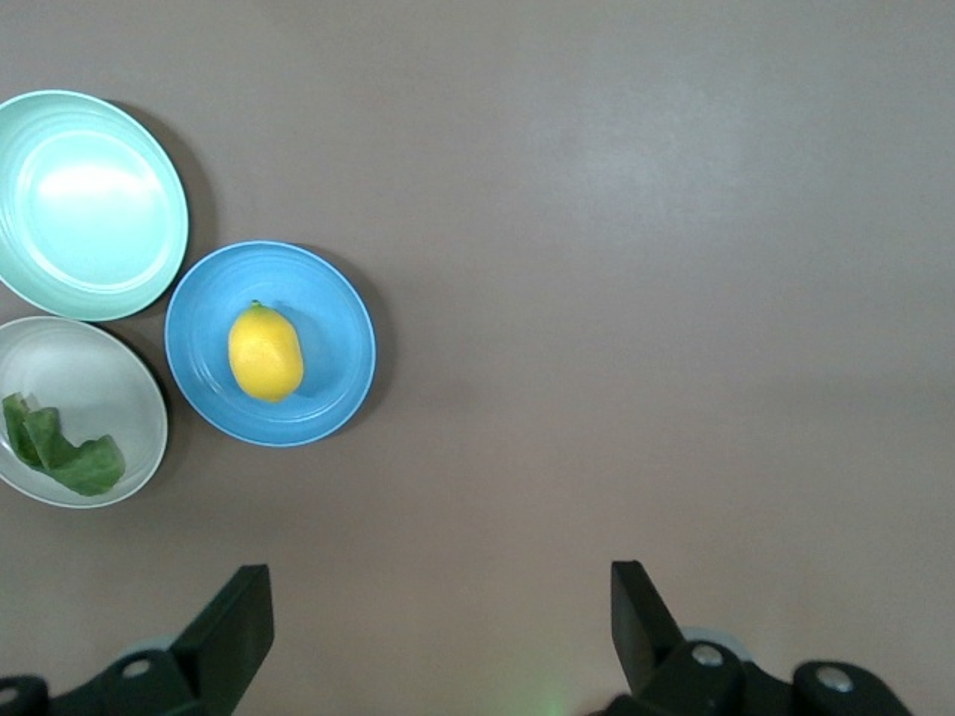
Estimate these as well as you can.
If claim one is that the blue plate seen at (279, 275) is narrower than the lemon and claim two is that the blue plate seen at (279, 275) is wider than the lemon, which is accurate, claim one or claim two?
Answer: claim two
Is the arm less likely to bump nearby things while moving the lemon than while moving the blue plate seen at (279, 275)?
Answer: yes
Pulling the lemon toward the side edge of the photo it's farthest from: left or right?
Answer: right
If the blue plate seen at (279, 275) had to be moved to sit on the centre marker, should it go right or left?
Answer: right
